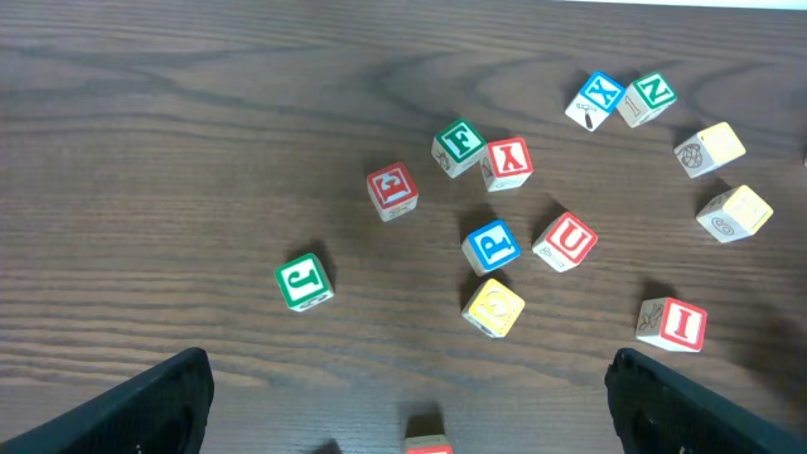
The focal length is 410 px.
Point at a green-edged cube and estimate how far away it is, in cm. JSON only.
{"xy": [300, 276], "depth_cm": 28.4}
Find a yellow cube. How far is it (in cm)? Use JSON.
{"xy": [492, 310], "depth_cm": 28.3}
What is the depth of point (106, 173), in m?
0.331
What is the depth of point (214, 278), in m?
0.311
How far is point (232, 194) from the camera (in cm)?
33.0
